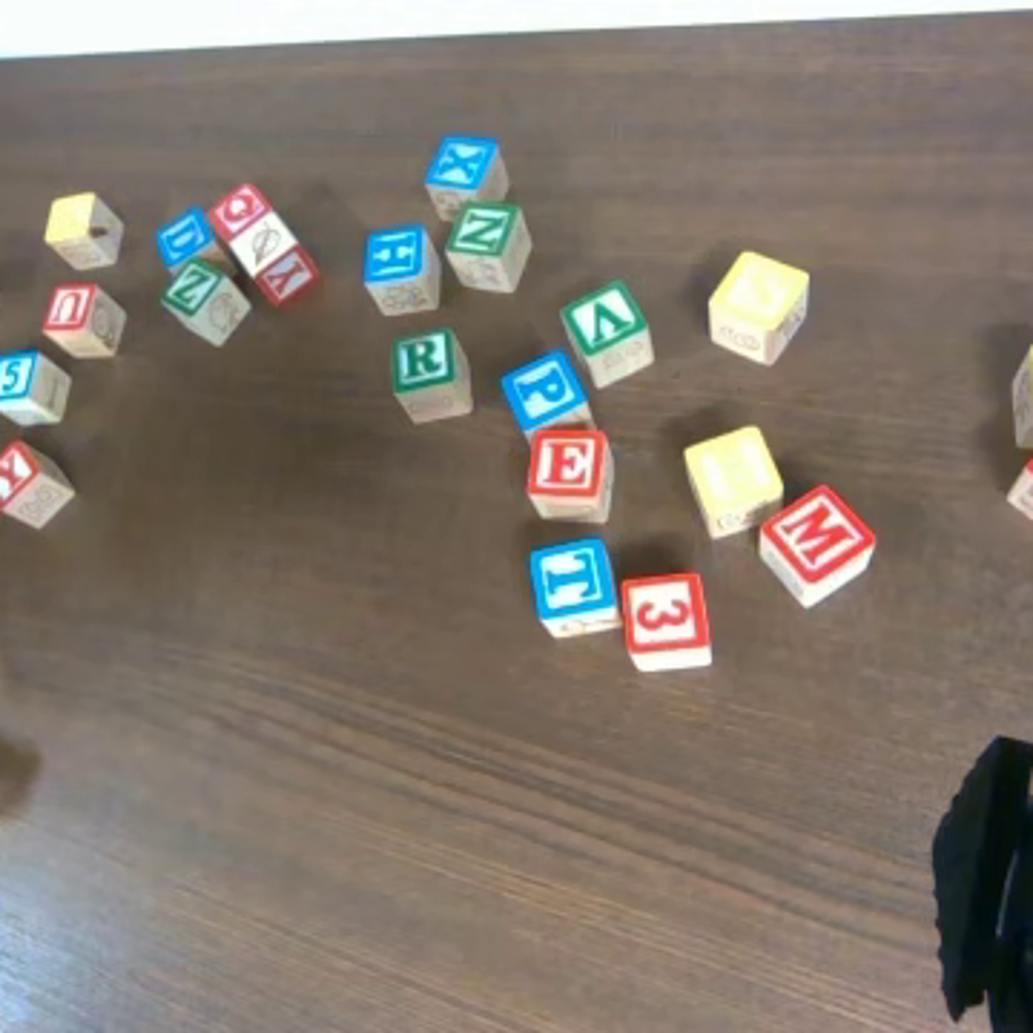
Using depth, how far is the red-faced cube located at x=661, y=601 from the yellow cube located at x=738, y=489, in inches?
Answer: About 2.2 inches, straight-line.
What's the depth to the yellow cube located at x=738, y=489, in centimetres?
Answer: The depth is 36.7 centimetres.
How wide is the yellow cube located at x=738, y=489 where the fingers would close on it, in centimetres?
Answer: Approximately 3.2 centimetres.
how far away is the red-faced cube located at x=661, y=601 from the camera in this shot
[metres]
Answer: Maybe 0.359 metres.
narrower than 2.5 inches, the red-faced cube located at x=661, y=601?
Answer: Yes
